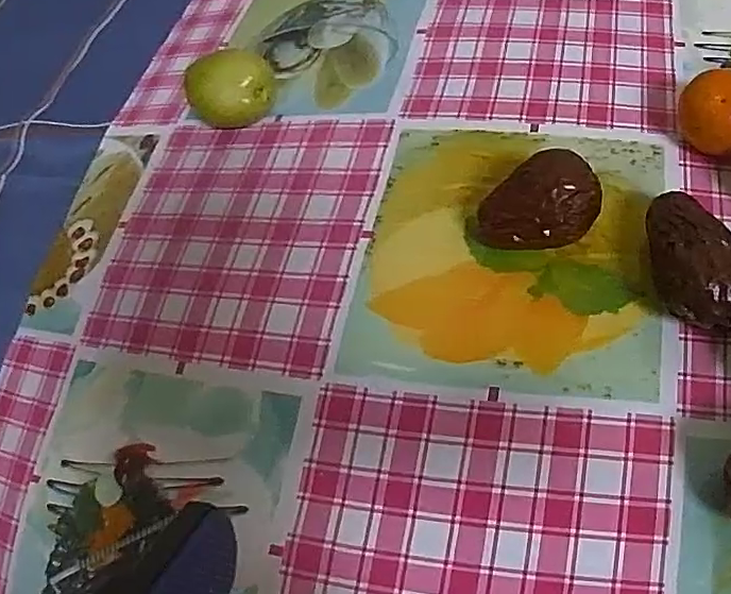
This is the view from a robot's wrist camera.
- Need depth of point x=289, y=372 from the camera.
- The depth is 23.7 cm.
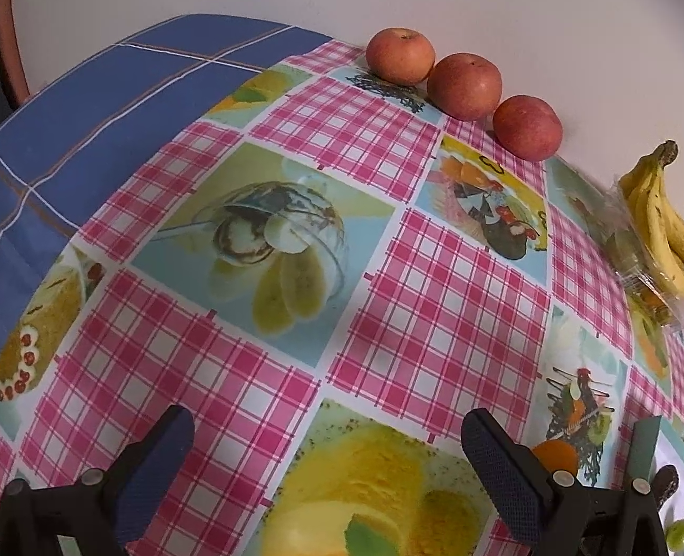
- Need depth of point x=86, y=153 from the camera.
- The depth is 17.6 cm.
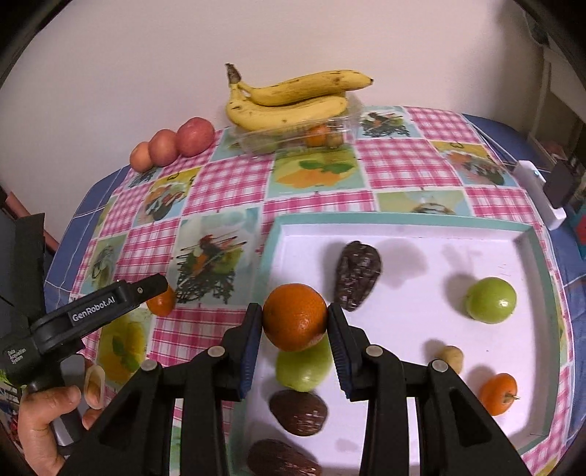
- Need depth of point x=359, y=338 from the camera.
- The depth is 8.4 cm.
